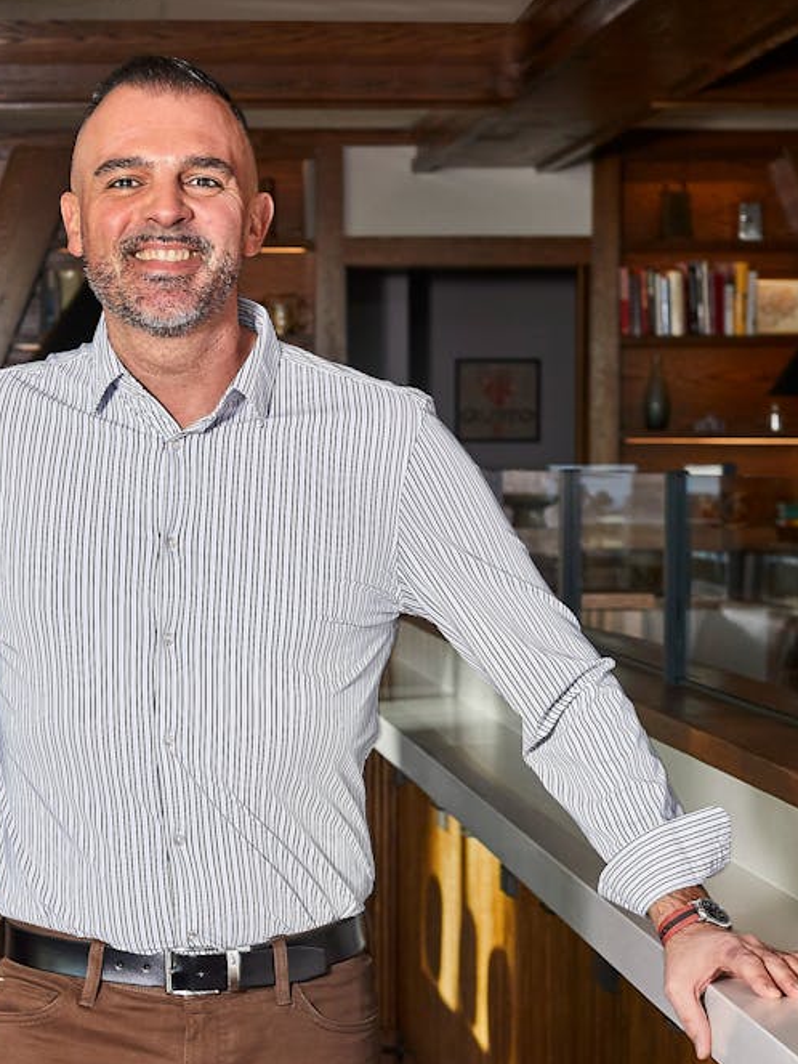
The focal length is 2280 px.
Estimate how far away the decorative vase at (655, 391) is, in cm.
1062.5
